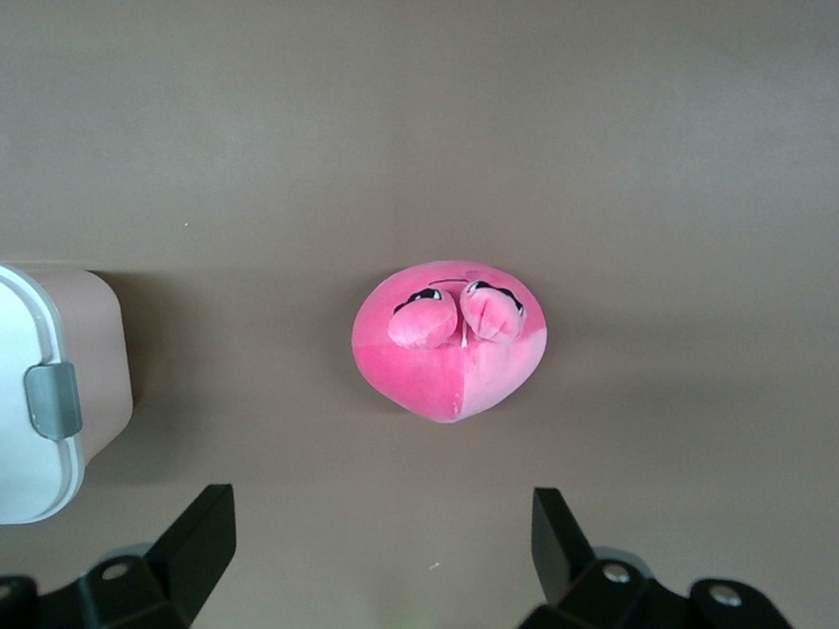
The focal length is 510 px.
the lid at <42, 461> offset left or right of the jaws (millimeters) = left by 312
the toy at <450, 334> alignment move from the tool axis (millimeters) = right by 34 / up by 19
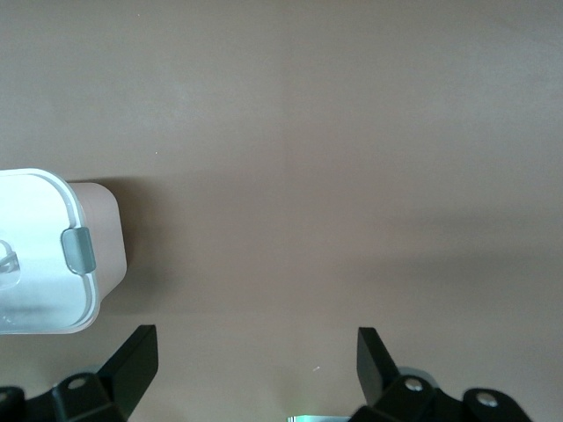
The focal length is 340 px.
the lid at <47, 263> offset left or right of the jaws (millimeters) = left by 313
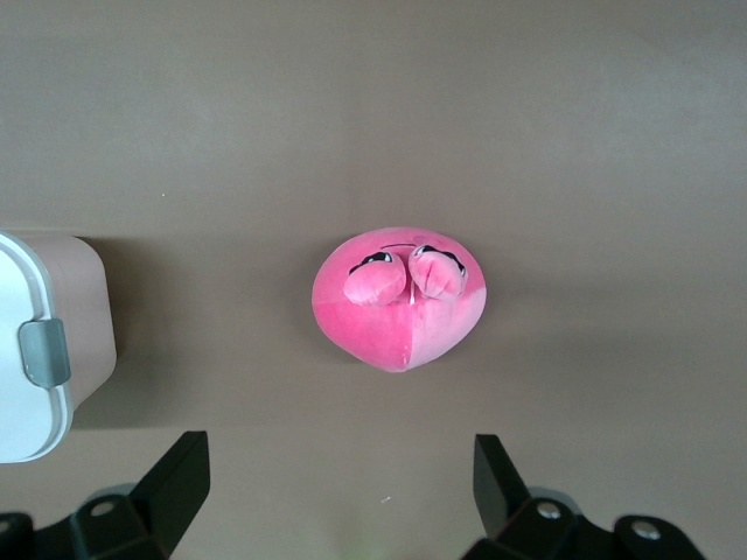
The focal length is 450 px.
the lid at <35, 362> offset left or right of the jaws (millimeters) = left by 302
